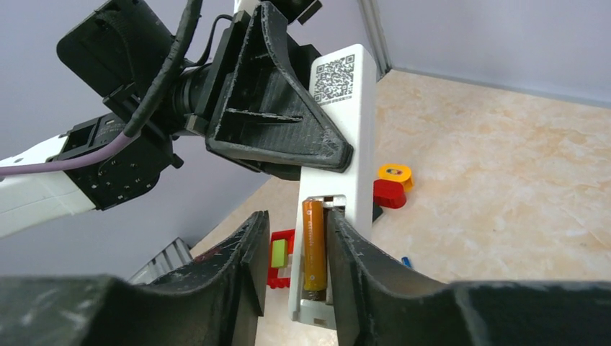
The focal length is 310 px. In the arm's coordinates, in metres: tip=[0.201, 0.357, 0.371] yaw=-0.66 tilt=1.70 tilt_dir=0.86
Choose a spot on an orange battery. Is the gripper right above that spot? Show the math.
Orange battery: pixel (315, 263)
Going straight down, the gripper lands at: (303, 227)
Gap right in the picture ≈ 0.002 m
Gap up in the picture ≈ -0.016 m
Picture right, in the arm's axes = (cos(yaw), sin(yaw)) = (cos(-0.66), sin(-0.66)) = (0.790, -0.613)
Picture up, in the arm's axes = (-sin(yaw), cos(yaw)) = (0.613, 0.790)
Move = gap right · picture right + gap up · picture up = 0.002 · (0.790, -0.613) + (-0.016) · (0.613, 0.790) = (-0.008, -0.014) m
Target = tip + move = (0.201, 0.357) + (-0.008, -0.014) = (0.193, 0.343) m
Distance to move = √((-0.008)² + (-0.014)²) = 0.016 m
Lined up (within 0.02 m)? 0.016 < 0.02, so yes
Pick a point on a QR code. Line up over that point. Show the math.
QR code: pixel (333, 84)
Going straight down, the gripper lands at: (303, 227)
Gap right in the picture ≈ 0.032 m
Gap up in the picture ≈ 0.065 m
Picture right, in the arm's axes = (cos(yaw), sin(yaw)) = (cos(-0.66), sin(-0.66)) = (0.790, -0.613)
Picture up, in the arm's axes = (-sin(yaw), cos(yaw)) = (0.613, 0.790)
Move = gap right · picture right + gap up · picture up = 0.032 · (0.790, -0.613) + 0.065 · (0.613, 0.790) = (0.065, 0.032) m
Target = tip + move = (0.201, 0.357) + (0.065, 0.032) = (0.266, 0.389) m
Distance to move = √(0.065² + 0.032²) = 0.072 m
Lined up before moving (within 0.02 m)? 0.072 ≥ 0.02, so no
